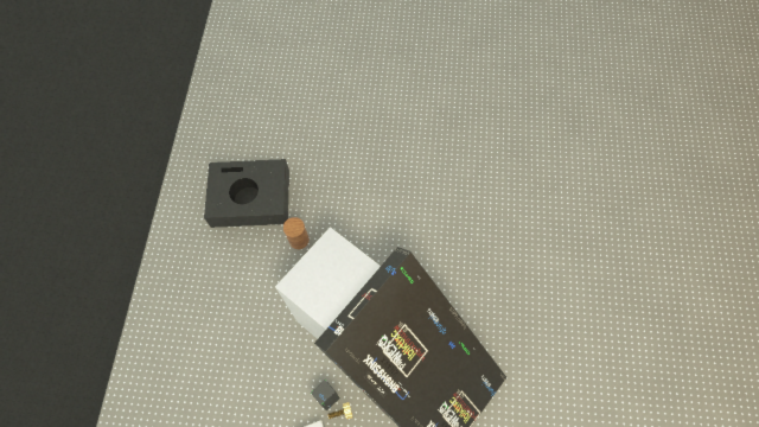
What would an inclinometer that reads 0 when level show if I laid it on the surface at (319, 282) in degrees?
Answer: 0
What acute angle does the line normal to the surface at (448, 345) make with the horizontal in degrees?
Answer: 40
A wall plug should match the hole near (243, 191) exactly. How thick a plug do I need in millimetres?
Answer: 42
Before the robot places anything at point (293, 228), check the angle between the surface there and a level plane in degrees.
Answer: 1
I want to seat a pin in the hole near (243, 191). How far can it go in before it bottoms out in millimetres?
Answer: 29
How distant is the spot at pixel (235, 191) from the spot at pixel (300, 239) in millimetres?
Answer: 134
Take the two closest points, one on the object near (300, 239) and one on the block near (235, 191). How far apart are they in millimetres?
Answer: 16
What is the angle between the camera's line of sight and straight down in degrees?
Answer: 24
